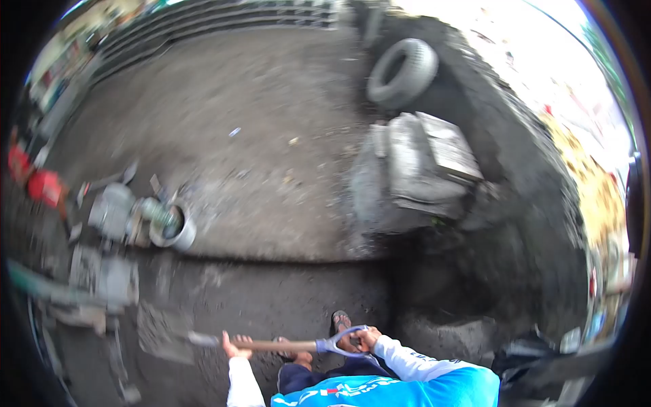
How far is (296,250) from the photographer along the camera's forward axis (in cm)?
115.0

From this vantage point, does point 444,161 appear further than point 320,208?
No

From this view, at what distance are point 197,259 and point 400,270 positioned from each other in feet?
4.478

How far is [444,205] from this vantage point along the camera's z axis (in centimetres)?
90.4

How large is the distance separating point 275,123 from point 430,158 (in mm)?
1246

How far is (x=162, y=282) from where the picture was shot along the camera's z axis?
3.352ft

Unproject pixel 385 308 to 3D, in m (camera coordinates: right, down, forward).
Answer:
(0.398, 0.687, 1.216)

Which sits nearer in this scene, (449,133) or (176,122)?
(449,133)

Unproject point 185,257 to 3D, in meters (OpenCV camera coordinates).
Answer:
(-0.965, 0.369, 1.170)

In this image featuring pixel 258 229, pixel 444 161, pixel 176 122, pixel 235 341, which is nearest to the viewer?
pixel 235 341

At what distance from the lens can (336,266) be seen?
53.18 inches

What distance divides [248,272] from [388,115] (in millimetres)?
1561

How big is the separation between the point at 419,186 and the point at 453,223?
30.0 centimetres

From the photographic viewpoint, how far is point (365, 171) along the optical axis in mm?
1325

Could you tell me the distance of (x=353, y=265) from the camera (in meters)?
1.339

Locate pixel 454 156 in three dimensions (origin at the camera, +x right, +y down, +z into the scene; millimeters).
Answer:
(640, -233, 878)

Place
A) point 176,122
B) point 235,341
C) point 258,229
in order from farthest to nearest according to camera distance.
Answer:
point 176,122, point 258,229, point 235,341

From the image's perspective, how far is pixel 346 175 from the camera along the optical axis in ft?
4.546

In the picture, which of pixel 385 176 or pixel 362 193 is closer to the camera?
pixel 385 176

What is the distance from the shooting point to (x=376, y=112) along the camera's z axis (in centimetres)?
160.0

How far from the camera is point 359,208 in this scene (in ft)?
4.013

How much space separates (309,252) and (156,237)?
2.935 ft

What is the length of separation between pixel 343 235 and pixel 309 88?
4.796 feet
